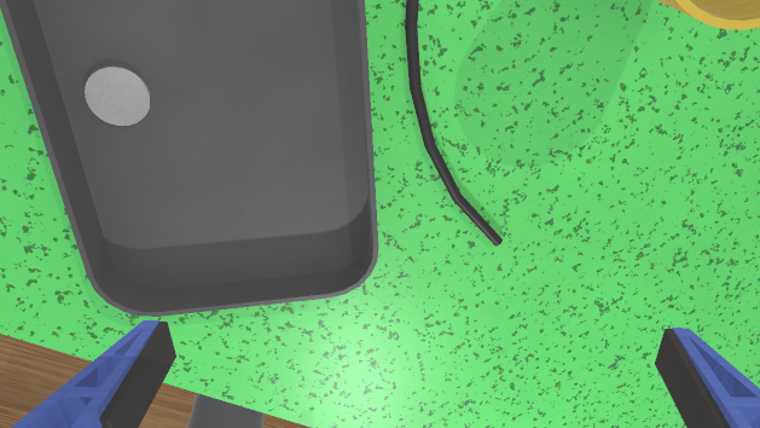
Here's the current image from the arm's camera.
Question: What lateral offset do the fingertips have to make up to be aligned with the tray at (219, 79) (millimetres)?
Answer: 85 millimetres to the left

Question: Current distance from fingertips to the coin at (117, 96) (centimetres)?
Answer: 18 centimetres

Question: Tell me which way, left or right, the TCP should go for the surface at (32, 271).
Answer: left

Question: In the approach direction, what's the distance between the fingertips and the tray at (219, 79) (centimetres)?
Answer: 14 centimetres

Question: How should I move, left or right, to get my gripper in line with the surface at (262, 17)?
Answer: left

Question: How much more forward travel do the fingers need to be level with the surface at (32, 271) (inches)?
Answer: 5 inches

